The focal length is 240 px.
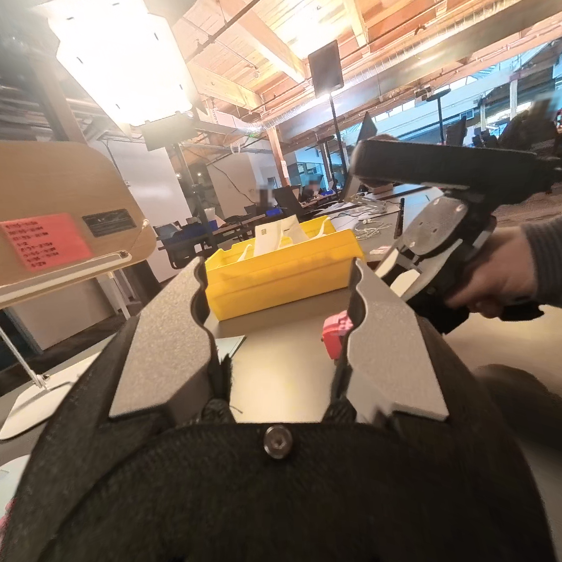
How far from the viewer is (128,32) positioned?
544 millimetres

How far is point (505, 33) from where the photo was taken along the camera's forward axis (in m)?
3.92

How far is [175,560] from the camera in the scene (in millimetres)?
37

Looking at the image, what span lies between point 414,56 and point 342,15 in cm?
156.4

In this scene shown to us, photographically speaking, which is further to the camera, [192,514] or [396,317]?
[396,317]

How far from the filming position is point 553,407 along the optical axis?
15.1cm

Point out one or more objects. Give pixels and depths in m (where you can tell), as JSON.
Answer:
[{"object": "white stand", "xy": [50, 402]}, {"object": "model", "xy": [335, 331], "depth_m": 0.232}]

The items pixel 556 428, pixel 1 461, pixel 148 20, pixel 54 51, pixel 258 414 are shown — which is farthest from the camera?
pixel 54 51

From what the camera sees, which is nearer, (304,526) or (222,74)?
(304,526)

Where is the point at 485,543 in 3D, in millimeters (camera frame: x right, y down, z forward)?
(33, 43, 38)

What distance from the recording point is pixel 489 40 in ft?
13.19

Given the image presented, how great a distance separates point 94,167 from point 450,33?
6.05 meters

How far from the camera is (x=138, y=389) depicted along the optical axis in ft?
0.21

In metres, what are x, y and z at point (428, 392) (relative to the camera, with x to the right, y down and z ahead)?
(0.040, 0.030, 0.064)

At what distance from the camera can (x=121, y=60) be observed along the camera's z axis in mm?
590

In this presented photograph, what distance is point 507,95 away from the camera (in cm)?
479.7

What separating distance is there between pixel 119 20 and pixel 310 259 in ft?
2.25

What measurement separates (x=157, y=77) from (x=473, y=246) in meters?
0.86
